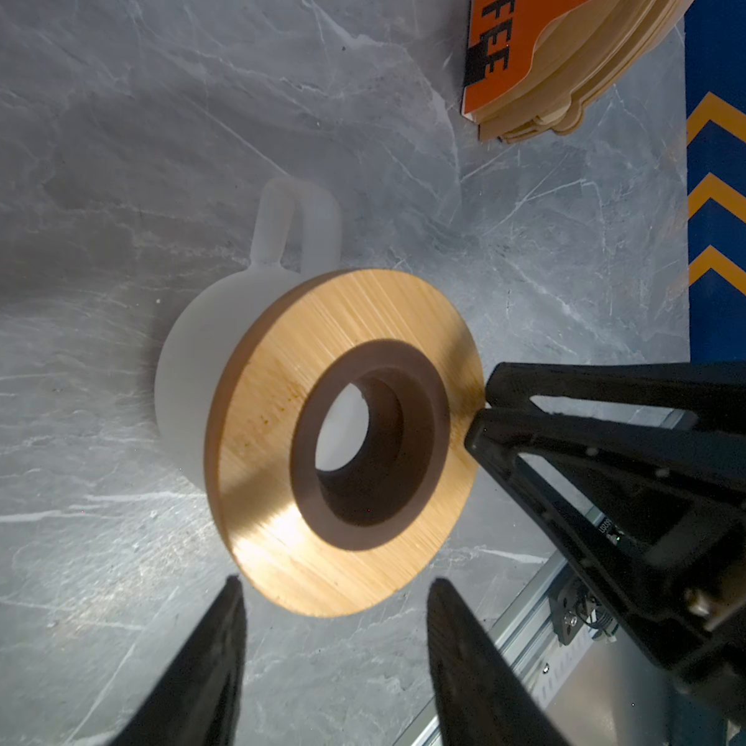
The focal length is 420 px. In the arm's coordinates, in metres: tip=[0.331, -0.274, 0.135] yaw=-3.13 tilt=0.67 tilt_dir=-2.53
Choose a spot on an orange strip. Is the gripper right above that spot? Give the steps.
Orange strip: pixel (531, 48)
Going straight down, the gripper lands at: (287, 557)
Gap right in the image ≈ 0.174 m
Gap up in the image ≈ 0.197 m
Image right, in the arm's axes = (cos(yaw), sin(yaw)) = (cos(-3.13), sin(-3.13)) = (-1.000, -0.012)
Image up, in the arm's axes = (-sin(yaw), cos(yaw)) = (0.012, -1.000)
Move = gap right × image right + gap up × image up = 0.174 × (-1.000, -0.012) + 0.197 × (0.012, -1.000) = (-0.172, -0.199) m
Target = tip + move = (0.331, -0.274) + (-0.172, -0.199) = (0.159, -0.473) m
Distance to move = √((-0.172)² + (-0.199)²) = 0.263 m
Lined up (within 0.02 m)? 0.263 ≥ 0.02, so no
